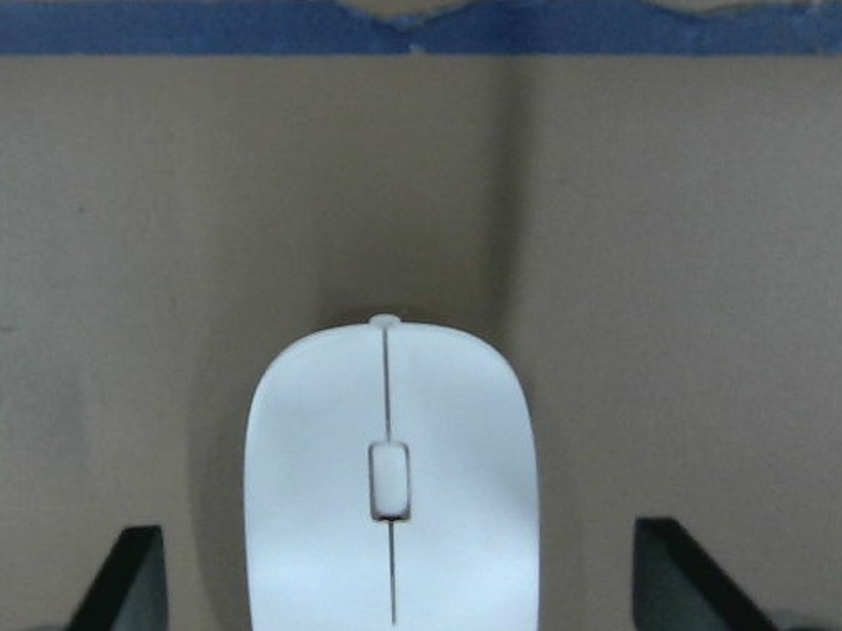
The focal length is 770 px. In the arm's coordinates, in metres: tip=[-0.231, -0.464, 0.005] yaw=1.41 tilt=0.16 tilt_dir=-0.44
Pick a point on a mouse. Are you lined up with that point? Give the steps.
Mouse: at (391, 484)
Spot straight below the gripper: (394, 538)
Error right in the picture ≈ 0.000 m
Error up in the picture ≈ 0.018 m
Picture right, in the arm's axes = (cos(yaw), sin(yaw)) = (cos(1.41), sin(1.41)) = (0.160, 0.987)
Picture up, in the arm's axes = (-sin(yaw), cos(yaw)) = (-0.987, 0.160)
Move = error right × picture right + error up × picture up = 0.000 × (0.160, 0.987) + 0.018 × (-0.987, 0.160) = (-0.018, 0.003) m
New position = tip + move = (-0.231, -0.464) + (-0.018, 0.003) = (-0.249, -0.461) m
Length of the move = √((-0.018)² + 0.003²) = 0.018 m
Lined up (within 0.02 m)? 0.018 < 0.02, so yes
